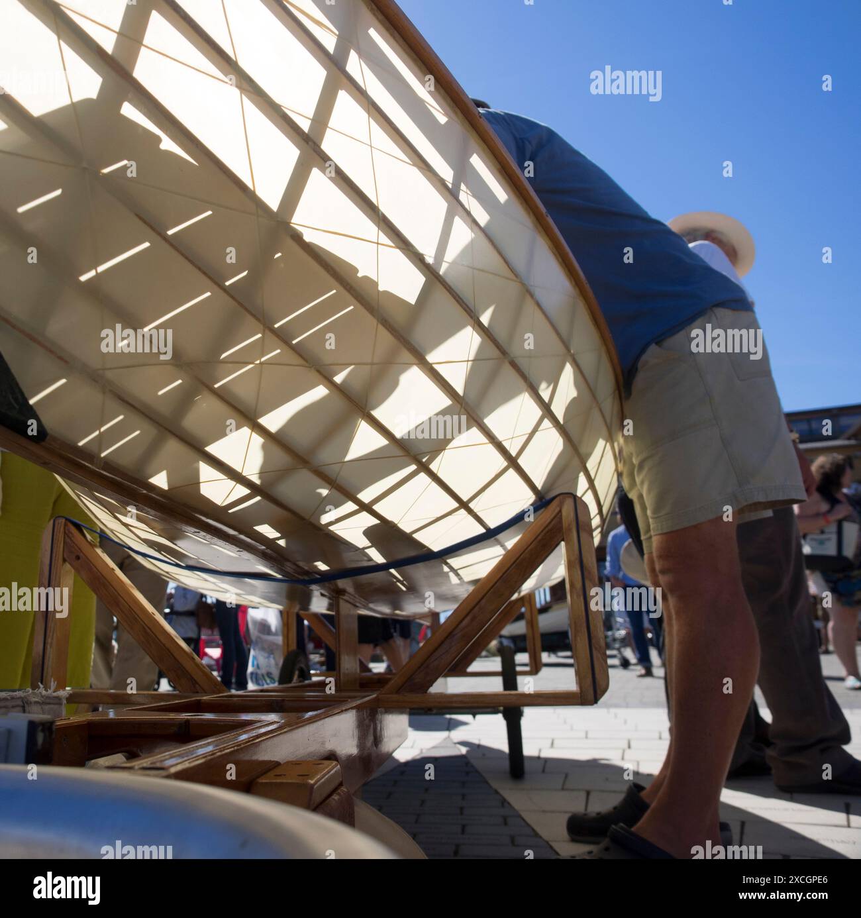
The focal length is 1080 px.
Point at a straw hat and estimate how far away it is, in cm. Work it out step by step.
Location: (723, 228)
Endpoints: (681, 214), (756, 252)
Apparent size = √((756 - 681)² + (252 - 214)²) = 84 px
Physical size ≈ 26.2 cm
Depth = focal length × physical size / apparent size = 1080 × 26.2 / 84 = 336.9 cm
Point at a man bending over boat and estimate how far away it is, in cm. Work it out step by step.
Location: (677, 463)
Endpoints: (556, 133), (716, 844)
Apparent size = √((716 - 556)² + (844 - 133)²) = 729 px
Physical size ≈ 128.6 cm
Depth = focal length × physical size / apparent size = 1080 × 128.6 / 729 = 190.5 cm
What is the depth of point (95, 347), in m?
1.55
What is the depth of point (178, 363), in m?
1.59
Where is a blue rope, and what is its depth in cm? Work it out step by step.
Location: (344, 571)
Endpoints: (68, 520), (556, 494)
Apparent size = √((556 - 68)² + (520 - 494)²) = 489 px
Physical size ≈ 92.2 cm
Depth = focal length × physical size / apparent size = 1080 × 92.2 / 489 = 203.6 cm
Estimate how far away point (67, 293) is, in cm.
149.9
